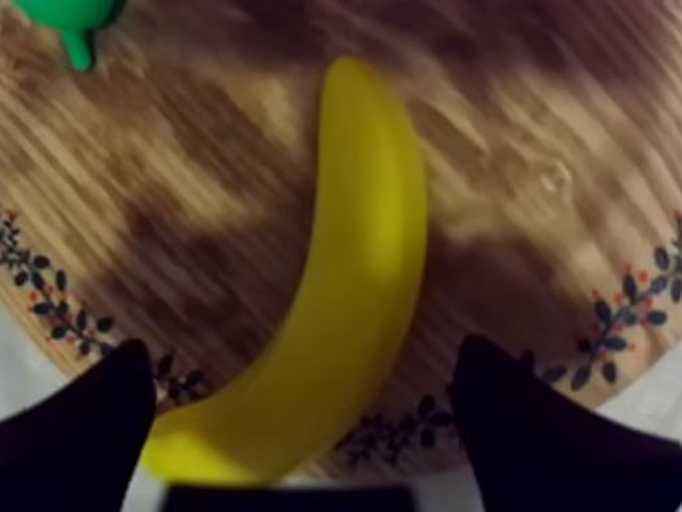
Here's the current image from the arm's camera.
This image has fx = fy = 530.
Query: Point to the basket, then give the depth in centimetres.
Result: I can't find the basket in this picture.
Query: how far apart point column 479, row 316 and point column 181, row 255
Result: ~9.3 cm
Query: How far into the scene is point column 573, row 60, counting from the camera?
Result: ~13.1 cm
